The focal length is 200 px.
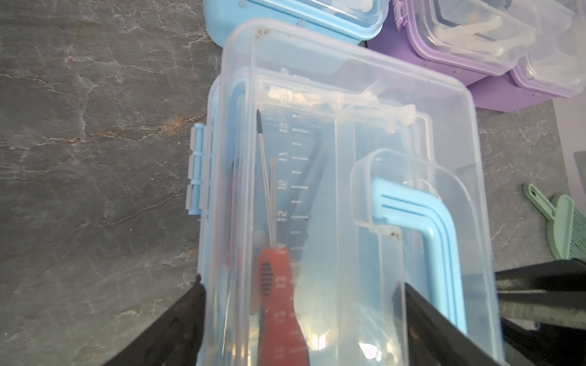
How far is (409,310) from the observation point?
8.2 centimetres

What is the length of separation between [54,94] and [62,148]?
1.52 inches

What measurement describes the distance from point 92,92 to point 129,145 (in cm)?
4.7

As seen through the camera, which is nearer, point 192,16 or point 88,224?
point 88,224

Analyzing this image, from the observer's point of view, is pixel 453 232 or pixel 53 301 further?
pixel 53 301

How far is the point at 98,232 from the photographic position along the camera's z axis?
0.15m

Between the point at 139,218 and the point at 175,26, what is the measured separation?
16.3 cm

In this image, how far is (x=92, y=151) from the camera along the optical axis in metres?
0.16

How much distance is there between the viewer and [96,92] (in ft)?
0.53

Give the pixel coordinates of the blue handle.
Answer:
(438, 240)

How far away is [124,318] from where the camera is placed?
150 mm

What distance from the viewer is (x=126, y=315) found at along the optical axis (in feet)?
0.49

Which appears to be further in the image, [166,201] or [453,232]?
[166,201]

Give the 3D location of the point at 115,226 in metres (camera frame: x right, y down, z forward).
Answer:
(-0.135, 0.033, 0.155)

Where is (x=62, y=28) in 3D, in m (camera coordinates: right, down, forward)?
(-0.181, -0.111, 0.159)

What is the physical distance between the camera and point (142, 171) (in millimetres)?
165

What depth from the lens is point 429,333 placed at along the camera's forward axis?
0.07m

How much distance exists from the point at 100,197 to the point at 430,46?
0.31 meters
